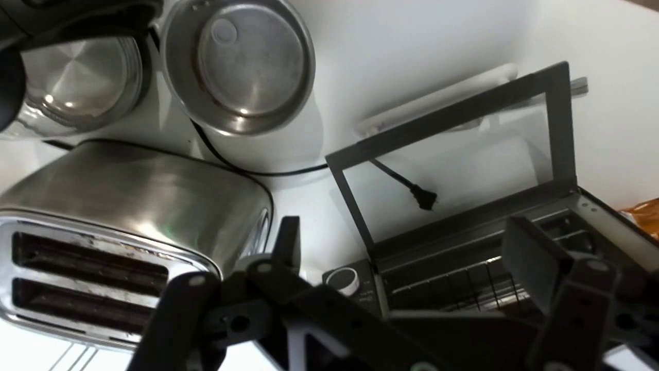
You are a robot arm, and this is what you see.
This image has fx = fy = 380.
Question: what is distance of the spot at pixel x=281, y=15 to the camera
Answer: About 42.2 cm.

Question: what is distance of the spot at pixel x=485, y=230 to the camera
Answer: About 48.6 cm.

Question: what is distance of the spot at pixel x=224, y=231 to the camera
Answer: About 37.7 cm.

Question: what is distance of the spot at pixel x=93, y=99 to the camera
Answer: About 42.4 cm.

Question: what is distance of the spot at pixel x=40, y=326 to the camera
Answer: About 37.3 cm.

Question: what is distance of the spot at pixel x=240, y=78 to the camera
Answer: About 45.8 cm.

Question: Depth estimate for the spot at pixel x=91, y=340, please.
Answer: Roughly 37.0 cm.

Question: What's the straight distance from the spot at pixel x=91, y=340 over to the spot at pixel x=40, y=326?
Answer: Roughly 5.3 cm in a straight line.

